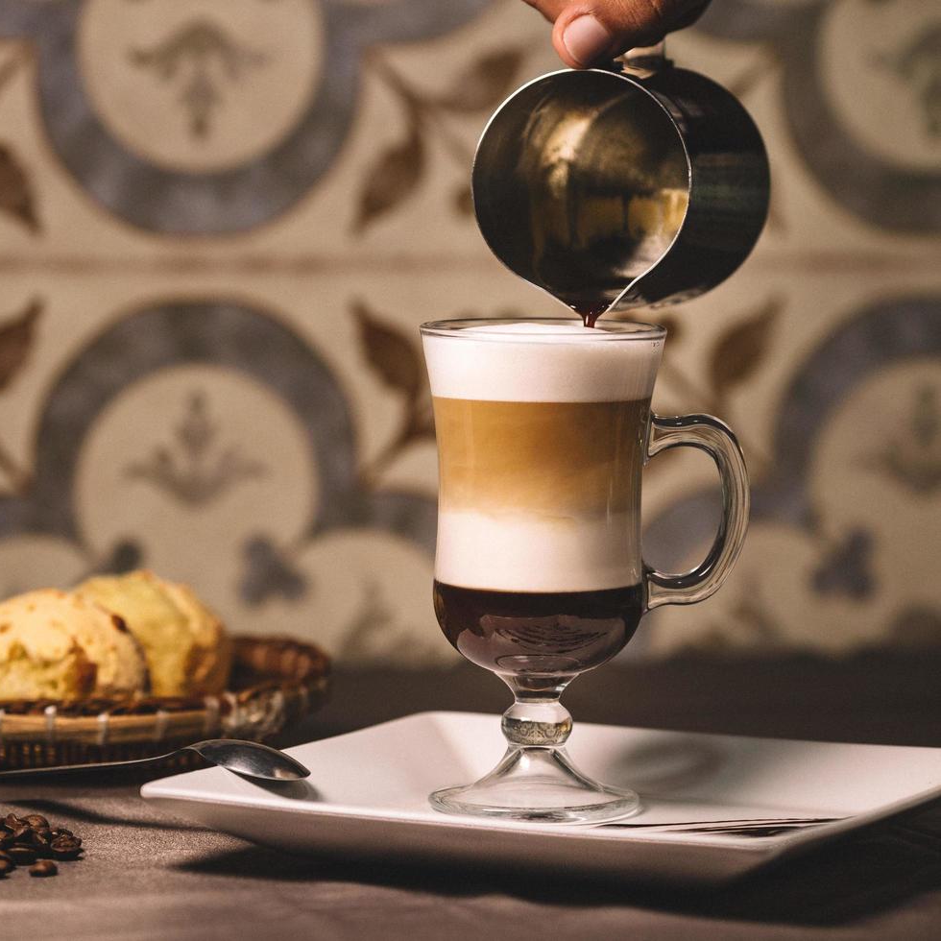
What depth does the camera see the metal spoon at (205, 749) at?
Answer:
78.1 cm
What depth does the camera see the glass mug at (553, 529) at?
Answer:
77.9 cm
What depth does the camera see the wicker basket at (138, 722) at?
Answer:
83.5 cm
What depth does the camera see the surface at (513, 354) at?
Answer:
77.5 cm
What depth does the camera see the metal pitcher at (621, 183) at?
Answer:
84.3 cm
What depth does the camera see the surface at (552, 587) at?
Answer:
77.8 cm
